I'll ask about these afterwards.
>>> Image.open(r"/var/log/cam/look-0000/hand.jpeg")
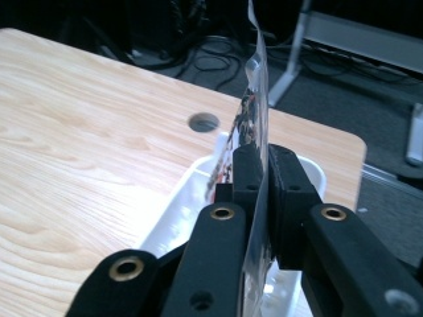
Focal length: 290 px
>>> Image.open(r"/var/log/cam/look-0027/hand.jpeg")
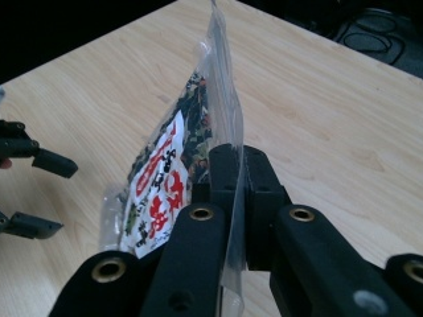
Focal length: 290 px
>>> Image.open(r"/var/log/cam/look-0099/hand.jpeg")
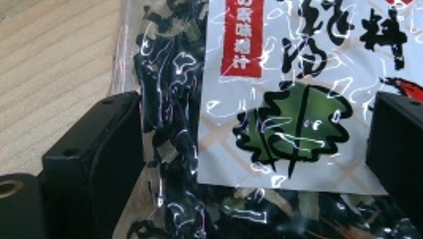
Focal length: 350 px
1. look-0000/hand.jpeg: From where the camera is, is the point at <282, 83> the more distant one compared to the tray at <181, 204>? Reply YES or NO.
YES
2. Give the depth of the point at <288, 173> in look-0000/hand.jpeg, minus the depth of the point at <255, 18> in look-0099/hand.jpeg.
-2.9 cm
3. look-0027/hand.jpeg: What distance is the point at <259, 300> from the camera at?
24.5 cm
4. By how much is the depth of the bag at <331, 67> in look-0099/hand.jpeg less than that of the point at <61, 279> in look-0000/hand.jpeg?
19.8 cm
